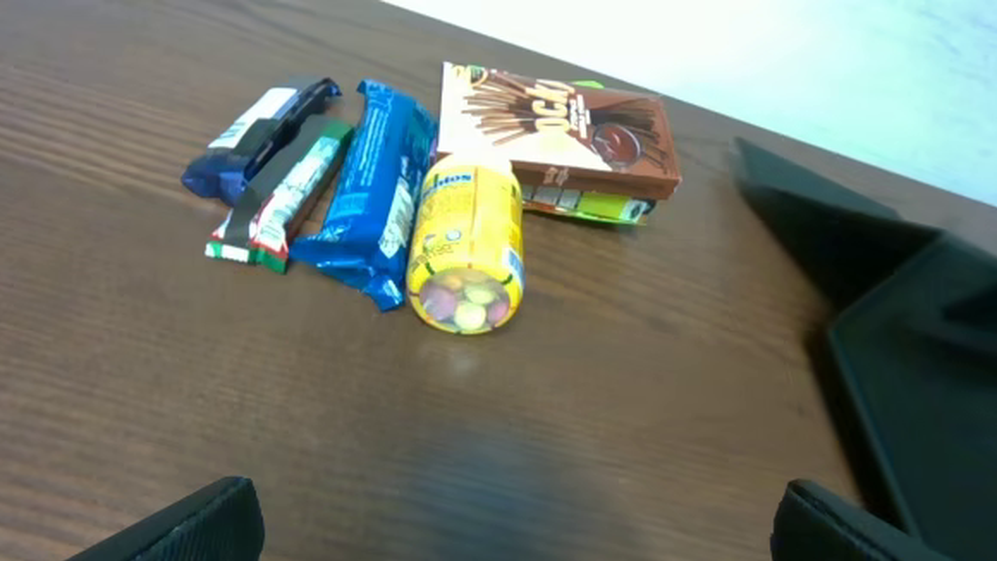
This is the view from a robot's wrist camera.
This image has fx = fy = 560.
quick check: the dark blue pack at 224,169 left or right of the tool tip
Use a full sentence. The dark blue pack at 224,169 lies to the gripper's left.
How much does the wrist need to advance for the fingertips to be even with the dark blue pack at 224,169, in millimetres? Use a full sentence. For the fingertips to be even with the dark blue pack at 224,169, the arm must advance 222 mm.
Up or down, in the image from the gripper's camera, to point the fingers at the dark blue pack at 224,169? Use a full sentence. Going by the hand-eye camera, the hand must shift toward the dark blue pack at 224,169 up.
